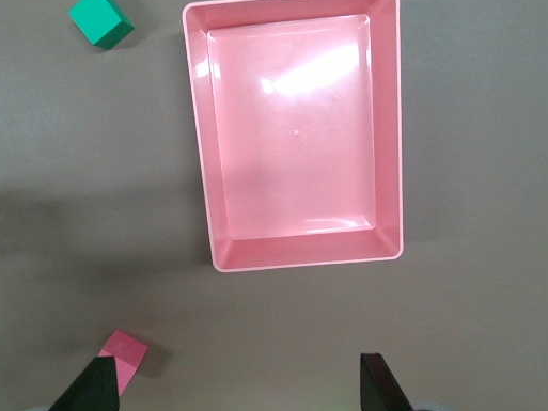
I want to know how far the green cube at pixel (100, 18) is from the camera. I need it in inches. 20 inches
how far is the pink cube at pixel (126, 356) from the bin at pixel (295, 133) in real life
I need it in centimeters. 42 centimeters
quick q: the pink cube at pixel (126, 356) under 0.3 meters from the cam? No
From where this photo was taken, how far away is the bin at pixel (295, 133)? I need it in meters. 0.58 meters
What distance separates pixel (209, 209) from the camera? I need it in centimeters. 52 centimeters
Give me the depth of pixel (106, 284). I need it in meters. 0.64 meters
